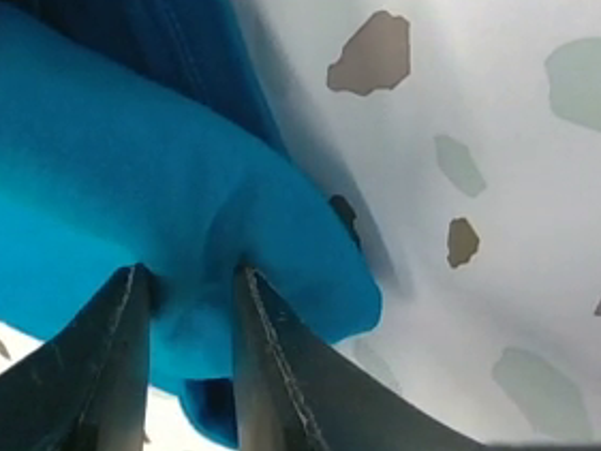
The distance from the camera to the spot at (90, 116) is fourteen centimetres.
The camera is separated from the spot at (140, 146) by fourteen centimetres.
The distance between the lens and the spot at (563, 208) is fourteen centimetres.
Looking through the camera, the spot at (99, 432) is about ten centimetres away.
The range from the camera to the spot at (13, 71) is thirteen centimetres.
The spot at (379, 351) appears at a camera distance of eighteen centimetres.
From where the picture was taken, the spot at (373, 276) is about seventeen centimetres away.
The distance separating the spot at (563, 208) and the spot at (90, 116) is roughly eight centimetres.
